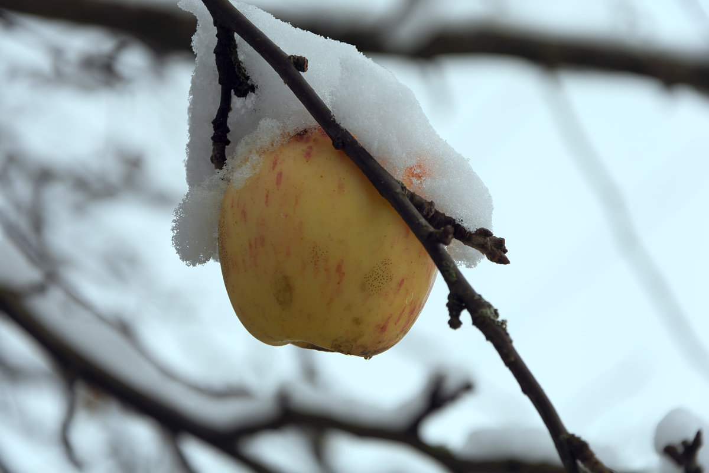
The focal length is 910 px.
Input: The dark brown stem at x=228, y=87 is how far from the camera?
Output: 30 centimeters.
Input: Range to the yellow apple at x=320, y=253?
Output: 29 centimeters.
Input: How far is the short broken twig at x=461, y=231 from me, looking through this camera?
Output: 28 centimeters.
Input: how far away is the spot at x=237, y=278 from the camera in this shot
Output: 31 centimeters.
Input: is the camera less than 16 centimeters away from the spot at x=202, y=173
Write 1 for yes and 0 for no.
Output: 0
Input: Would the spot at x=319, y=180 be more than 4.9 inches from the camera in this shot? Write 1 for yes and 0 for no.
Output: 1
